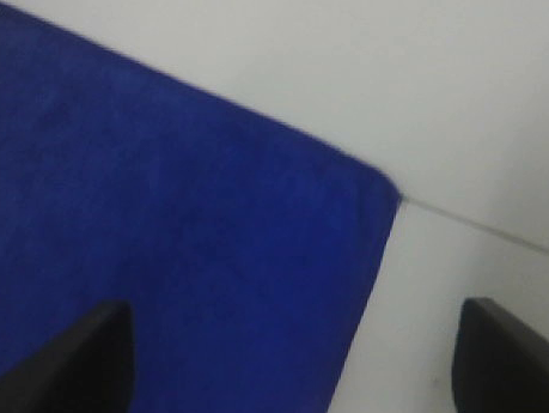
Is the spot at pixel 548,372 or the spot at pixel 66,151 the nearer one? the spot at pixel 548,372
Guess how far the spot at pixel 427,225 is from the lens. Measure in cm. around 30.8 centimetres
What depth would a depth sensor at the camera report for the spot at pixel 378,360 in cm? around 29.2 centimetres
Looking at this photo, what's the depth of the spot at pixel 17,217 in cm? around 30.9 centimetres
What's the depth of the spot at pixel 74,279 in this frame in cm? around 30.1 centimetres
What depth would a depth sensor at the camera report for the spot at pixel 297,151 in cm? around 31.8 centimetres
